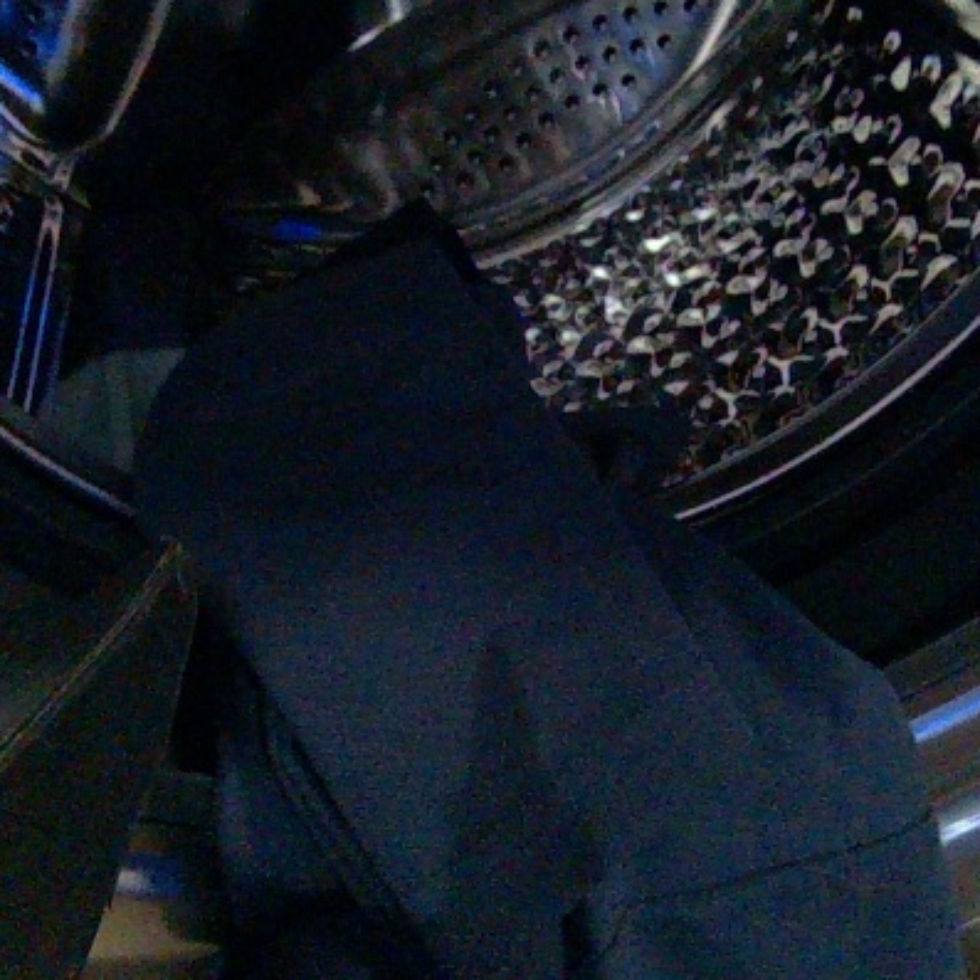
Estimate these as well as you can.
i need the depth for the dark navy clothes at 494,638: Roughly 256 millimeters.
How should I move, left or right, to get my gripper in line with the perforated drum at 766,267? Right.
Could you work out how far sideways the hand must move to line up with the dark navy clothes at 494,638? 10 millimeters left.
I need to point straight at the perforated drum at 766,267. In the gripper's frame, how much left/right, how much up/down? 130 millimeters right, 125 millimeters down.
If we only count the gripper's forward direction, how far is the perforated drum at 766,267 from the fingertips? Roughly 390 millimeters.
